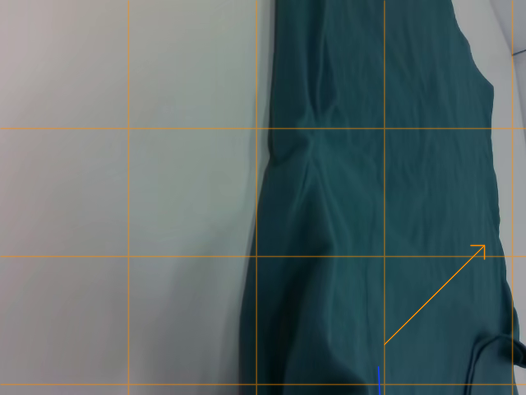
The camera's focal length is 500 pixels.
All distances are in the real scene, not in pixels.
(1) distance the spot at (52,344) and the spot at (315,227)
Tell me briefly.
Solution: About 5.4 inches, straight-line.
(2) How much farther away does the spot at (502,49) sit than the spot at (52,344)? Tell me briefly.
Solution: 34.1 inches behind.
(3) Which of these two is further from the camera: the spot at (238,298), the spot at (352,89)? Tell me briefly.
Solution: the spot at (352,89)
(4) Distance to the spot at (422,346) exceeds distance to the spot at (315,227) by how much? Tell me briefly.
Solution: The spot at (422,346) sits 4.9 inches further back.
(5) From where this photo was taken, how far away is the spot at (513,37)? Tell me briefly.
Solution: It's about 42.1 inches away.
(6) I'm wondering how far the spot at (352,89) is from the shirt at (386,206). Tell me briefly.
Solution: That's roughly 3.5 inches.
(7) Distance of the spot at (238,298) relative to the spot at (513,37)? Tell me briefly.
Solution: Best guess: 42.6 inches.
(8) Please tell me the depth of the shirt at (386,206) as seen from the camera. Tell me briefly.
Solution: Around 14.3 inches.
